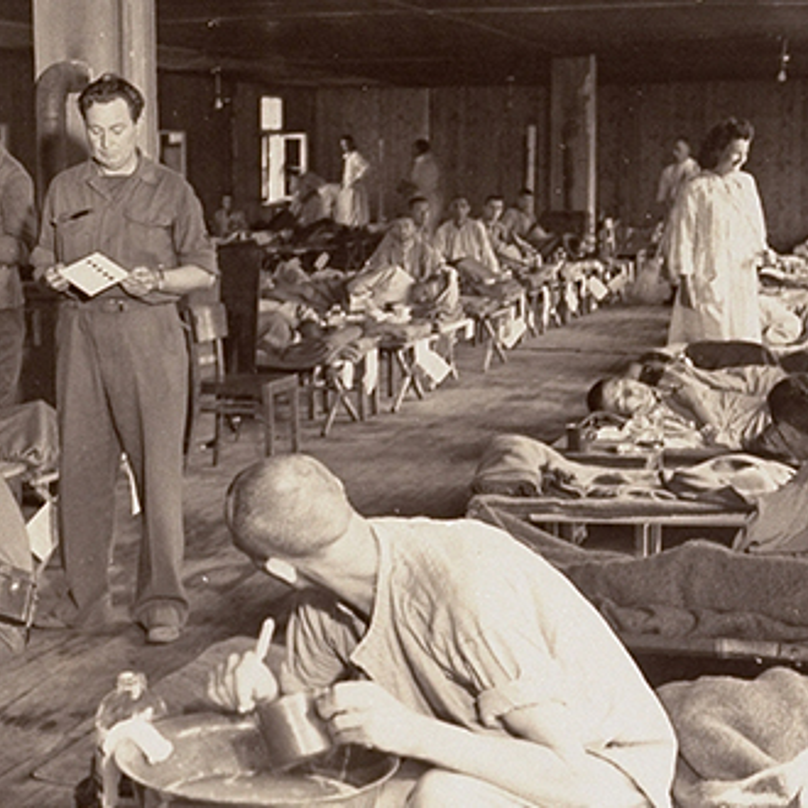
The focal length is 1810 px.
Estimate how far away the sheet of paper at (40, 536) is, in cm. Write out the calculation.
Edge pixels: (44, 503), (47, 562)
Real size ~ 18.4 cm
Size in pixels = sqrt((47 - 44)**2 + (562 - 503)**2) = 59 px
Depth = focal length * real size / size in pixels = 1810 * 18.4 / 59 = 564.5 cm
